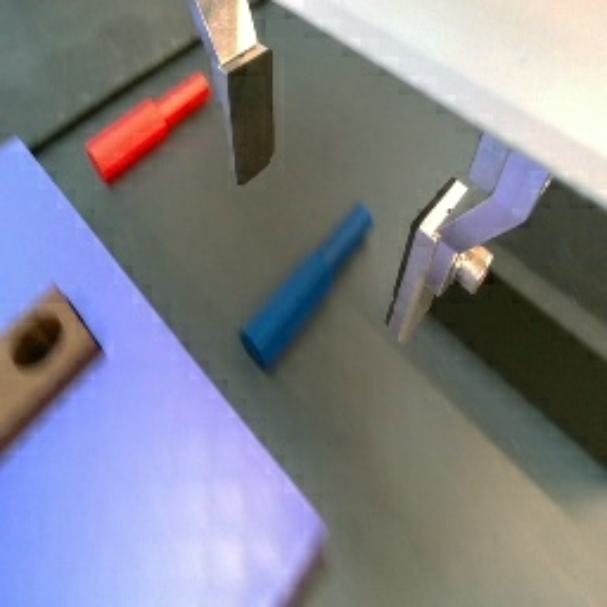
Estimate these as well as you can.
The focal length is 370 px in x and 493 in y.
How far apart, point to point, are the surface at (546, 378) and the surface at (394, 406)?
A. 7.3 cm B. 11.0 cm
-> A
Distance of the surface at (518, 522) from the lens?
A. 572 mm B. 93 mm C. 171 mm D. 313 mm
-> C
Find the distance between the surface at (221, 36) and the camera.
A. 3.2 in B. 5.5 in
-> B
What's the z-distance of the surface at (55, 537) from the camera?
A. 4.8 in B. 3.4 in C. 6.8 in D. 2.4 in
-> A
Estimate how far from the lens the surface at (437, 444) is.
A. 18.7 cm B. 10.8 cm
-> A
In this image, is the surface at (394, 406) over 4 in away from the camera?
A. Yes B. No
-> A
